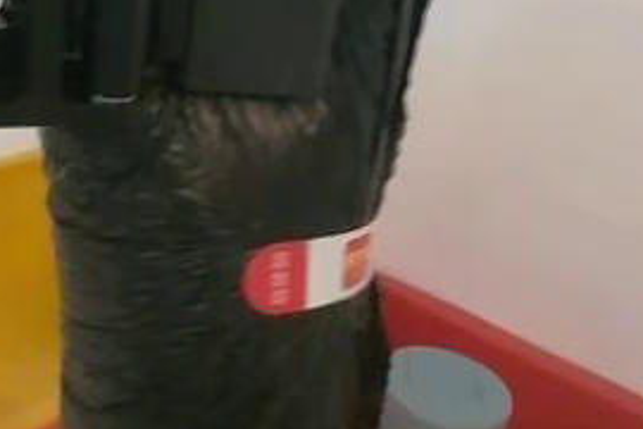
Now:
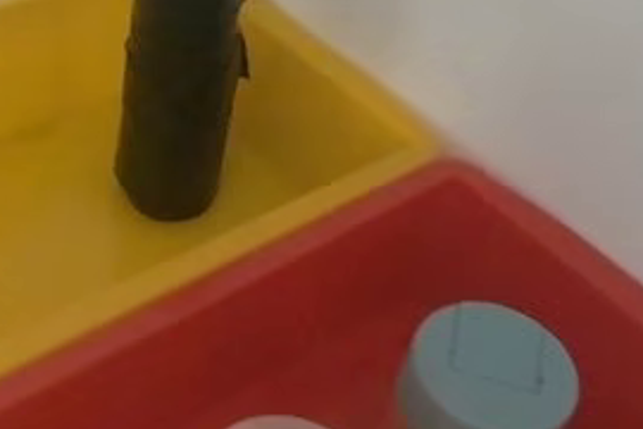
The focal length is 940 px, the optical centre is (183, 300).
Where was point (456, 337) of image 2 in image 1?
[409, 368]
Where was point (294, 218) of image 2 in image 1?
hidden
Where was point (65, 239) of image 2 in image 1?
[29, 373]
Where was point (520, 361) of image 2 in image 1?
[460, 380]
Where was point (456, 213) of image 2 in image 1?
hidden
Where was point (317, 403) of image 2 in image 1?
out of view
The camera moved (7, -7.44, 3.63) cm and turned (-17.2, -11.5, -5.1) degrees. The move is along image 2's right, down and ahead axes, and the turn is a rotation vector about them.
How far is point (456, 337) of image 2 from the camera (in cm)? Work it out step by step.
Match in image 1: (409, 368)
Lens distortion: small
Corrected for the turn = (409, 368) rotated by (17.2, 11.5, 5.1) degrees = (636, 107)
Parallax in y = 107 − 337 = -230 px
Pixels from centre = 107 − 300 = -193 px
Depth = (focal length × move down − pixels from centre × move ahead) ÷ parallax = (940 × (-7.44) − (-193) × 3.63) ÷ (-230) = (-6993.6 − (-700.59)) ÷ (-230) = -6293.01 ÷ (-230) = 27.4 cm
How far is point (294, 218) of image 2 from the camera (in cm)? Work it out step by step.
Match in image 1: hidden, so can't triangulate
Depth by eye ≈ 32.2 cm
